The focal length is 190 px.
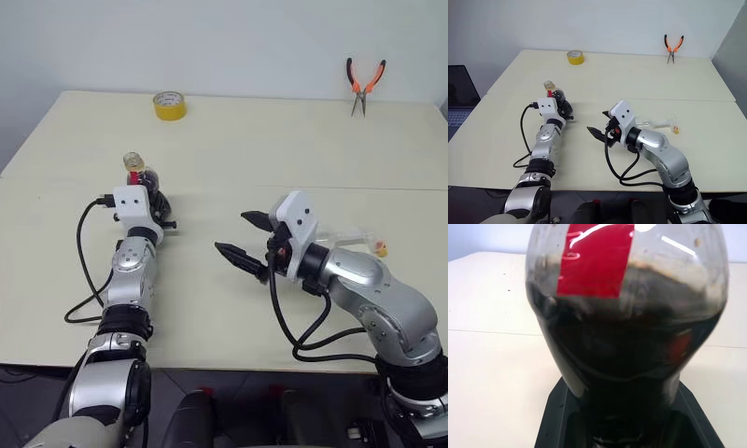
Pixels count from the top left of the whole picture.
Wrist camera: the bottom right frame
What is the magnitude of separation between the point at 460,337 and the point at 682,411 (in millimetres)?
214

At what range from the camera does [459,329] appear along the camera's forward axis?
0.200m

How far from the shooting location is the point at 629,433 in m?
0.063

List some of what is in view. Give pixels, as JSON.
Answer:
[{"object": "drink", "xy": [625, 350]}]

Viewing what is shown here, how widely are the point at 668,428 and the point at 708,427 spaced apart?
0.043 feet

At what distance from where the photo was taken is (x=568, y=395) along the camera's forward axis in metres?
0.068

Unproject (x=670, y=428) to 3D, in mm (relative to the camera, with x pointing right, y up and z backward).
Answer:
(26, -33, -65)

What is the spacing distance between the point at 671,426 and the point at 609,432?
0.022 m

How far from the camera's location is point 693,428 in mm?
58

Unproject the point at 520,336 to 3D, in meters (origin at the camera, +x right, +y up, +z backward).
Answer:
(-0.082, 0.001, -0.194)

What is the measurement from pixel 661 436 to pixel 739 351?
169 mm

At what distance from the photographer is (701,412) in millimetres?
63

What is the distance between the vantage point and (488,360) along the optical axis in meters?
0.163

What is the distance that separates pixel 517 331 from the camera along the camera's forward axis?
199 millimetres

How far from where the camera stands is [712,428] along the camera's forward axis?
0.059 m

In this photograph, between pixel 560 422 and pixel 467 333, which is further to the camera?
pixel 467 333

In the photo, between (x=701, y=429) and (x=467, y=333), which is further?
(x=467, y=333)
